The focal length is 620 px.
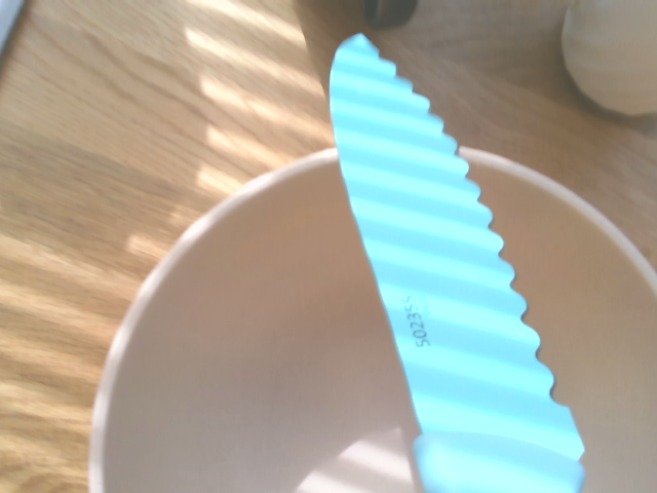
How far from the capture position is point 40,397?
0.26m

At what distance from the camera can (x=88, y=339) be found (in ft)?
0.87

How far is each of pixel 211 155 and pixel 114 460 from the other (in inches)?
5.48

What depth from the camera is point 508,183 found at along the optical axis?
0.20 meters

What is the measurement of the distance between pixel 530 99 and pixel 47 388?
24.9 centimetres

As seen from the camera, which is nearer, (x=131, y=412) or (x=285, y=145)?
(x=131, y=412)

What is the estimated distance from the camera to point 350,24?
0.941ft

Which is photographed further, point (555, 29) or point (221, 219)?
point (555, 29)

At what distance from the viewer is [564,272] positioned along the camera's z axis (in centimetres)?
23.2

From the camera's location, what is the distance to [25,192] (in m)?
0.27

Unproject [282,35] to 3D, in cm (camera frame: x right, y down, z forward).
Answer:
(-2.1, -9.4, 28.3)

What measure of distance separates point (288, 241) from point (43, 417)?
0.432ft

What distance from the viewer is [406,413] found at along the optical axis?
10.71 inches

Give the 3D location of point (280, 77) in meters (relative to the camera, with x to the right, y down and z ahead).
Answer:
(-0.022, -0.074, 0.282)

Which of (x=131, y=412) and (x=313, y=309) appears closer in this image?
(x=131, y=412)

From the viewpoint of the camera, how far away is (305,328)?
262 millimetres

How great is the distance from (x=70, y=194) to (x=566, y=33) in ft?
0.76
